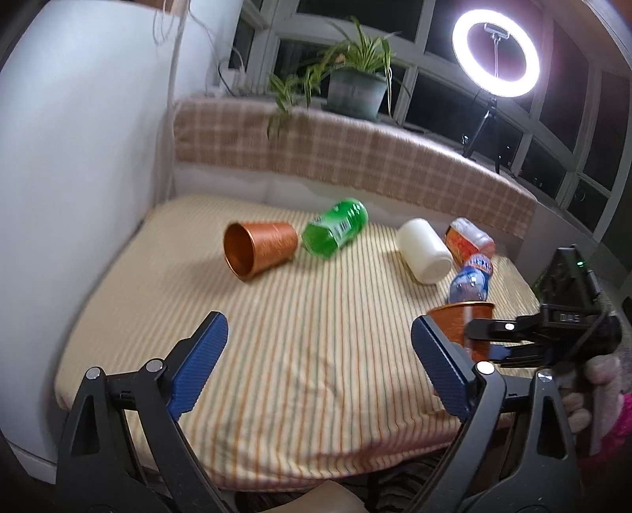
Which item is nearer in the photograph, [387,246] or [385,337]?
[385,337]

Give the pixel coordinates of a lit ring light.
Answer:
(496, 57)

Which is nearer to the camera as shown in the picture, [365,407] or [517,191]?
[365,407]

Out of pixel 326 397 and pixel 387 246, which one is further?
pixel 387 246

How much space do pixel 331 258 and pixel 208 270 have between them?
0.185 meters

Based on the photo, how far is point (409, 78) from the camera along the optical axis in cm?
90.7

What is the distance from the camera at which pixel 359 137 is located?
1.381ft

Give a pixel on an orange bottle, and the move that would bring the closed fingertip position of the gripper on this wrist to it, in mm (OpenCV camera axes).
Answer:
(470, 241), offset (303, -52, 278)

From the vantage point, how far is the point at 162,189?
440 mm

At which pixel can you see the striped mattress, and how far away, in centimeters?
(316, 336), 26.1 centimeters

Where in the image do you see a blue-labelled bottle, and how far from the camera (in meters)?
[472, 278], 0.303 meters

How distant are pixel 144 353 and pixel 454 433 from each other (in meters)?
0.343

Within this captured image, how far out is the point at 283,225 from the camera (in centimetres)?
33.1

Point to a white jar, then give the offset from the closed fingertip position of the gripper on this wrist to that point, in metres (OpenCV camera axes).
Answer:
(425, 251), offset (0.168, -0.033, 0.218)

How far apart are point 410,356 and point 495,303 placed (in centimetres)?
26.0

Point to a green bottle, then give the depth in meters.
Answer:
(336, 233), 0.350 meters

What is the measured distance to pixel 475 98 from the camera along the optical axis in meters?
0.930

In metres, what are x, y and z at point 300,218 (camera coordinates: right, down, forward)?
(-0.030, -0.060, 0.463)

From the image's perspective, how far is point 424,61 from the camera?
828 mm

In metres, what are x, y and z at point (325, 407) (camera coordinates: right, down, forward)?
(0.009, 0.147, 0.194)

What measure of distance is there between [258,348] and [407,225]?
307 mm

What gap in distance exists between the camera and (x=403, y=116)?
1033mm

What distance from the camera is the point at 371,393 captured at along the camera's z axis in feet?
0.695
